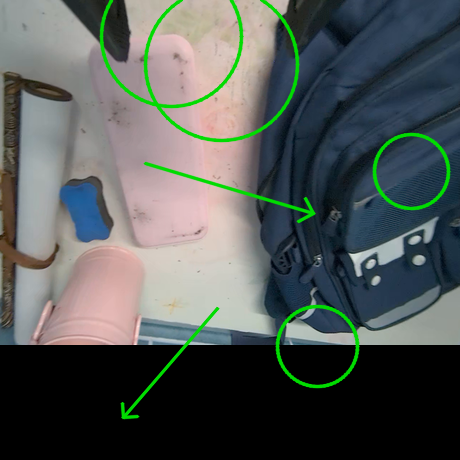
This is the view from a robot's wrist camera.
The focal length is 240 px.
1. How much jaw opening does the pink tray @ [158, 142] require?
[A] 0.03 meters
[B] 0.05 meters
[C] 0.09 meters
C
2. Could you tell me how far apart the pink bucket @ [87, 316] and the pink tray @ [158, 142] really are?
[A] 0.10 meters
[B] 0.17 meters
B
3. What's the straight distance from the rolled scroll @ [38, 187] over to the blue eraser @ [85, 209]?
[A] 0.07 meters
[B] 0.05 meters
B
